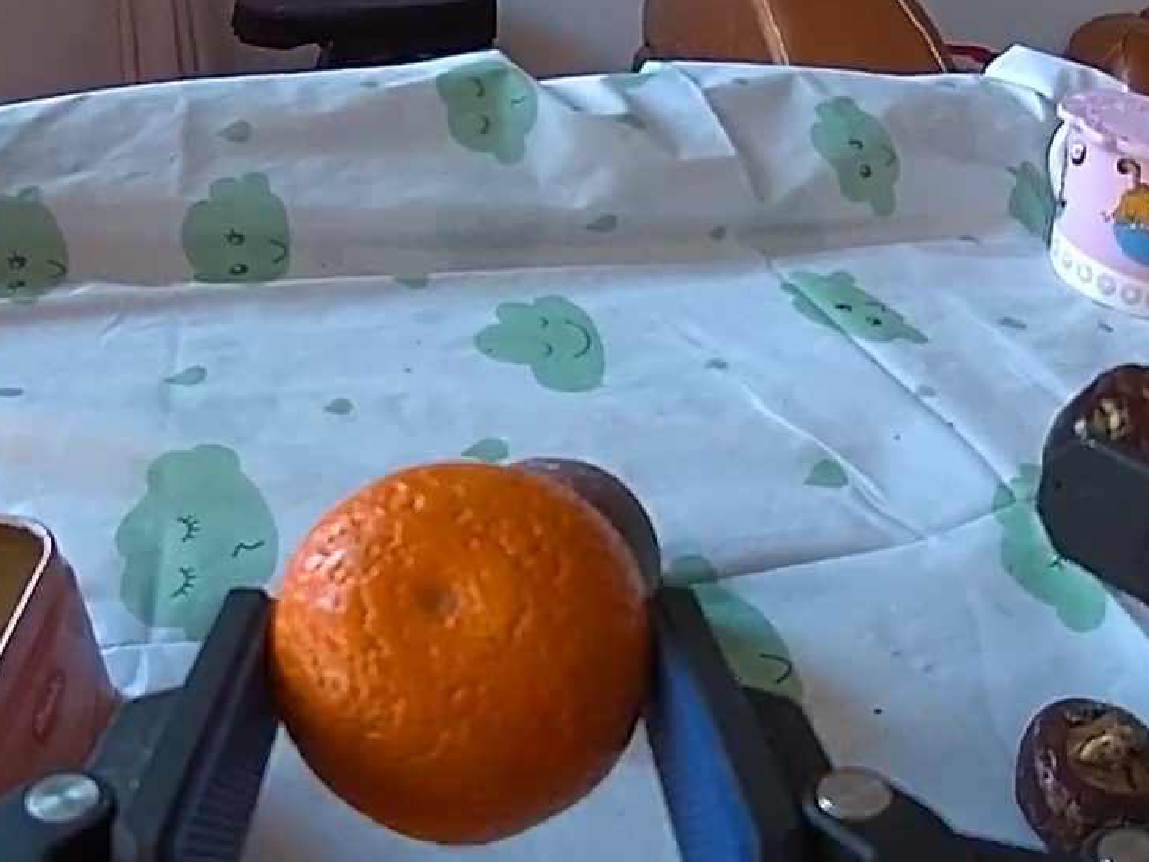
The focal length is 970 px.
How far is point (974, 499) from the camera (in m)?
0.252
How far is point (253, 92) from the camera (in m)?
0.406
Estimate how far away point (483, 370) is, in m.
0.320
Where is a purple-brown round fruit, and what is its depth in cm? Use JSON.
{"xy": [1086, 774], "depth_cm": 15.0}
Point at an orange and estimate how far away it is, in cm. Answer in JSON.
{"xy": [455, 644], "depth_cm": 9.9}
